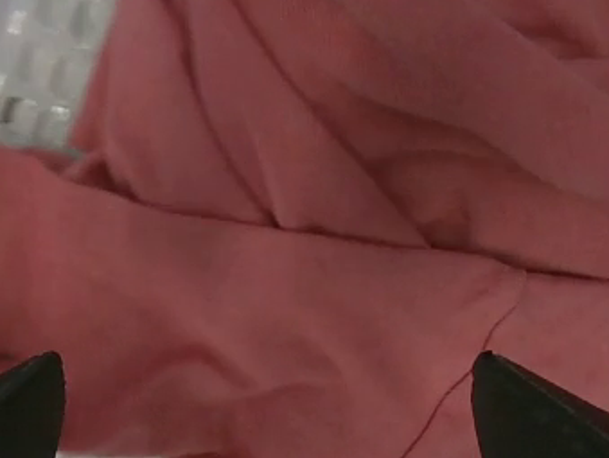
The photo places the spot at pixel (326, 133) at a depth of 7.5 inches.
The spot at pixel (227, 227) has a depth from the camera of 7.6 inches.
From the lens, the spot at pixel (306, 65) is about 7.4 inches away.
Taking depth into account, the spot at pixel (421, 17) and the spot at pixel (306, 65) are 1.2 inches apart.
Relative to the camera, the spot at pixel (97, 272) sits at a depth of 7.7 inches.
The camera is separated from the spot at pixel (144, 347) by 8.0 inches.
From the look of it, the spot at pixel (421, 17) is 7.2 inches from the camera.
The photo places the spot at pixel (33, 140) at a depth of 8.0 inches.
